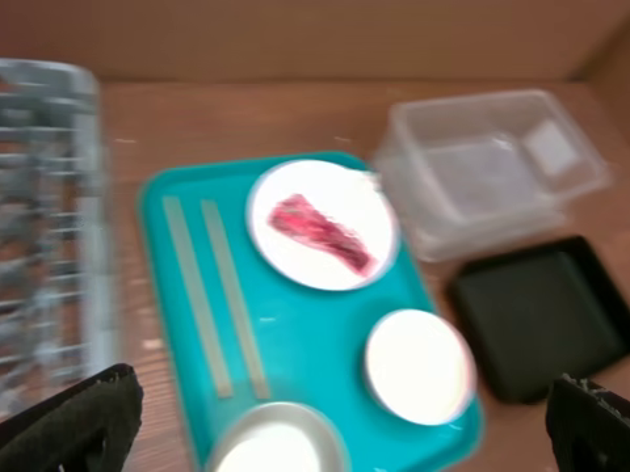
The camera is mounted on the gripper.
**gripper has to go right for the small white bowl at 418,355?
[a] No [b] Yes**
b

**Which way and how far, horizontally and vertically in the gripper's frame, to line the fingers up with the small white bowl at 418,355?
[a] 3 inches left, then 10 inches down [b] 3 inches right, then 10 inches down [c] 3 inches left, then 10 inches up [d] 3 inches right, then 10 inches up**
b

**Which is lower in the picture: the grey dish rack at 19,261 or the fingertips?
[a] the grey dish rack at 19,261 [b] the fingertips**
b

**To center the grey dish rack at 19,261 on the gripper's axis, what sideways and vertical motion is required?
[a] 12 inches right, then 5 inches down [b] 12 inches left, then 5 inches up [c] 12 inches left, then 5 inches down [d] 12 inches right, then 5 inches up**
c

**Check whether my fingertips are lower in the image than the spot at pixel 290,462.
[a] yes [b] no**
b

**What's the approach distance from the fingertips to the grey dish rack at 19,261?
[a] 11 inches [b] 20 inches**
a

